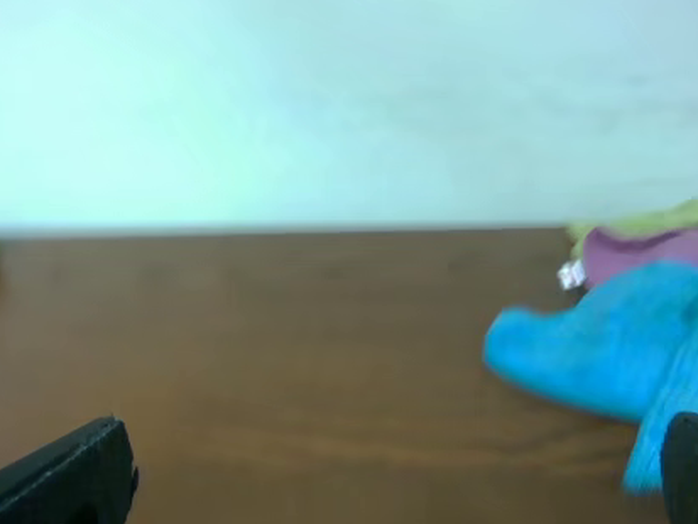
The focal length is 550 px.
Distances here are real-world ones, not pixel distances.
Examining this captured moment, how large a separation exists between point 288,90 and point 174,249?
226 mm

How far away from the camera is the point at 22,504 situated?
0.07m

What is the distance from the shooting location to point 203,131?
661mm

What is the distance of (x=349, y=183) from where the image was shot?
0.66 m

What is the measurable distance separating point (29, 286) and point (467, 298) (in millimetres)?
465

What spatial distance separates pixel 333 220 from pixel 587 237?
12.21 inches

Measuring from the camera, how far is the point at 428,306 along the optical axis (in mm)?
501

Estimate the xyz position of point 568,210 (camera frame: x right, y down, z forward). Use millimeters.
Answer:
(257, -60, 623)

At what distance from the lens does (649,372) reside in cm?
34.8

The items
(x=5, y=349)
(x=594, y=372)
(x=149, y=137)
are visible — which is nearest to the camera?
(x=594, y=372)

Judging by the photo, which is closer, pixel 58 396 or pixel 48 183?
pixel 58 396

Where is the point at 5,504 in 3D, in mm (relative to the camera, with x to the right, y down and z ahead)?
(-41, 29, 68)

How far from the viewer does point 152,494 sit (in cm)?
35.4

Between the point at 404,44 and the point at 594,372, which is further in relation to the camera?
the point at 404,44

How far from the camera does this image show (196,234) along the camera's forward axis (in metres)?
0.69

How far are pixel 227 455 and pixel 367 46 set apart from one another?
1.411 ft

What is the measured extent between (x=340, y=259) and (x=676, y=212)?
0.34 m

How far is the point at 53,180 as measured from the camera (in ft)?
2.38

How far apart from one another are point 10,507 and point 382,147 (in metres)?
0.59

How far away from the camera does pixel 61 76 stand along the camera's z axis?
2.174 ft

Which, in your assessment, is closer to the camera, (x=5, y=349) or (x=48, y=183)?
(x=5, y=349)

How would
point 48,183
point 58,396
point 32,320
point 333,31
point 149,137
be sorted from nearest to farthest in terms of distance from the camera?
point 58,396 < point 32,320 < point 333,31 < point 149,137 < point 48,183

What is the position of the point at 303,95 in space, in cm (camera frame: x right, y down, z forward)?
(-5.0, -18.7, 62.1)
